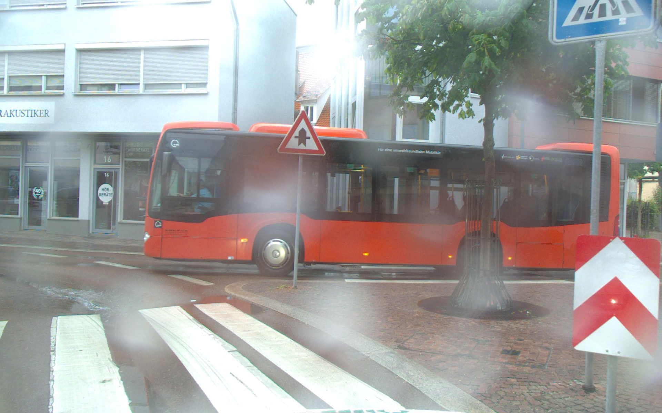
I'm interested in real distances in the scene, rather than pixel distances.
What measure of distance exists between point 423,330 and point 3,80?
16.3 metres

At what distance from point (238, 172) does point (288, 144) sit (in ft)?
6.94

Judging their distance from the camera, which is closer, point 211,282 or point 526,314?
point 526,314

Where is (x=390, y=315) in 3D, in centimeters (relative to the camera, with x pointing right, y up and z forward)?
(72, -142, 741)

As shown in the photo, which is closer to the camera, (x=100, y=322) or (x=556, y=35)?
(x=556, y=35)

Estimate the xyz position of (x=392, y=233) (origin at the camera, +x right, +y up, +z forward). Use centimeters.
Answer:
(119, -62, 1186)

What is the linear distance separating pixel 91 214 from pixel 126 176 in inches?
170

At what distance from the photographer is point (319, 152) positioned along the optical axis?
380 inches

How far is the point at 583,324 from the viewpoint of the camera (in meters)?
3.60

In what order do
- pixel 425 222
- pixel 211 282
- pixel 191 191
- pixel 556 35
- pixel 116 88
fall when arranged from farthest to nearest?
pixel 116 88 → pixel 425 222 → pixel 191 191 → pixel 211 282 → pixel 556 35

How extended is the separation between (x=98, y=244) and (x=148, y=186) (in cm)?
288

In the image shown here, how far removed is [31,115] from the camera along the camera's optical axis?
1847 centimetres

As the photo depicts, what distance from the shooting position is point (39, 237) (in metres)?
18.2

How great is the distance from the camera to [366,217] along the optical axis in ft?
38.7

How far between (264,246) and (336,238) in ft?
5.26

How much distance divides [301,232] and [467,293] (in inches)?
197

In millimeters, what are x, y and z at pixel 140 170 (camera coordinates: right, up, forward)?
(-6720, 1059, 19082)

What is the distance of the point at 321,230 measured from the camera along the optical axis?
11599 mm

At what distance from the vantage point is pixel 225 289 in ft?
31.2

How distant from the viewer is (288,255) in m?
11.4

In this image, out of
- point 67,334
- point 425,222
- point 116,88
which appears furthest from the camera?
point 116,88

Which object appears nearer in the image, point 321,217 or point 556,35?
point 556,35

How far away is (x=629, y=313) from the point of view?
11.9ft
